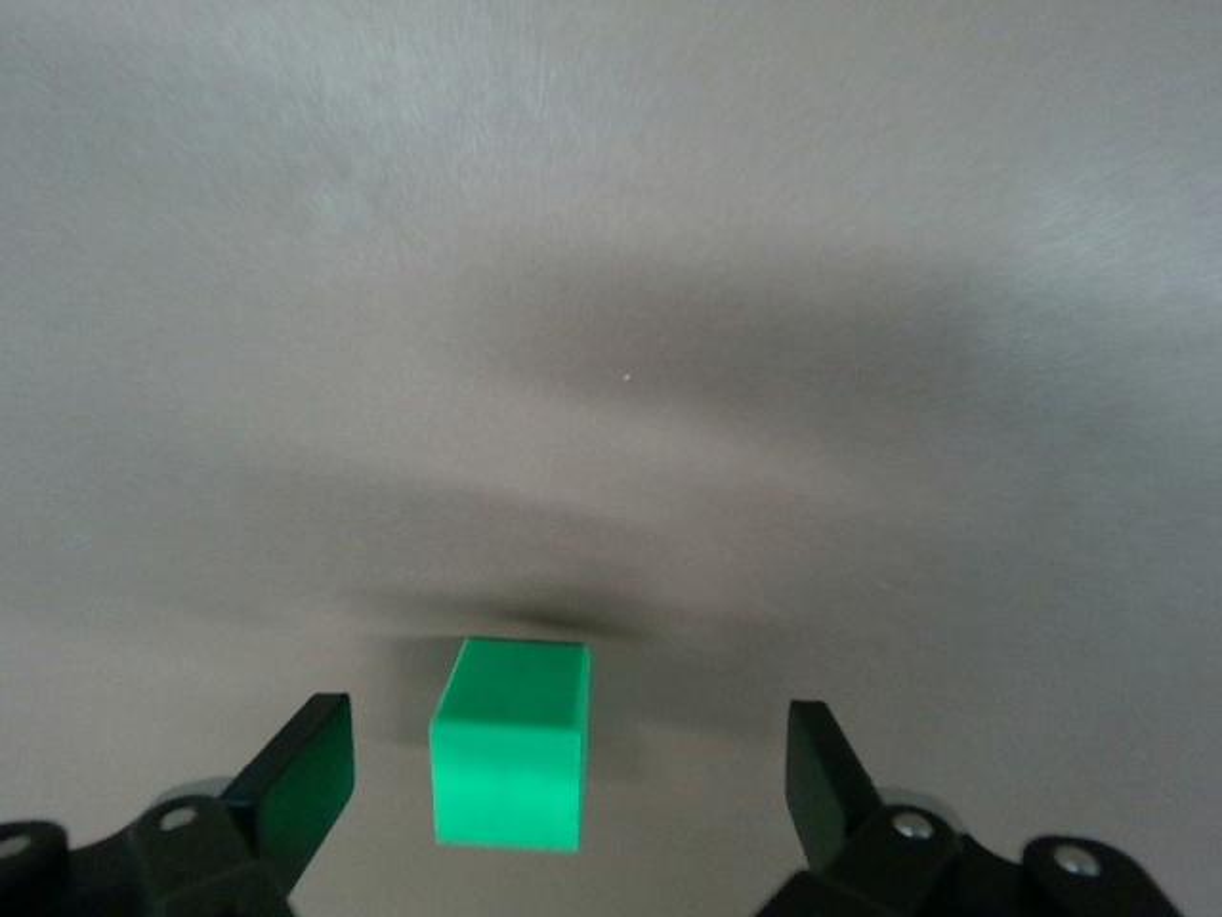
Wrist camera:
[request] Would a ruler show the green cube as wider than 2 cm?
[reply] yes
